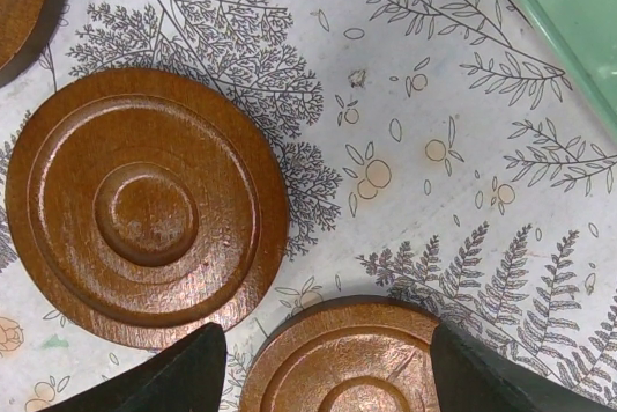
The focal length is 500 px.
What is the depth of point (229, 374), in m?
0.223
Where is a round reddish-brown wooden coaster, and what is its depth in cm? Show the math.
Pixel: (147, 204)
Edge pixels: (15, 243), (277, 167)
Size in the image = sqrt((277 - 15)^2 + (243 - 167)^2) = 273 px
Real size: about 10.8 cm
Distance = focal length * real size / size in the image = 500 * 10.8 / 273 = 19.8 cm
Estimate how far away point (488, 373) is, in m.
0.100
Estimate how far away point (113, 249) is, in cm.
20.0
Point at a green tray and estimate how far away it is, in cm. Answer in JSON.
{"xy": [609, 34], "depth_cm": 18.2}
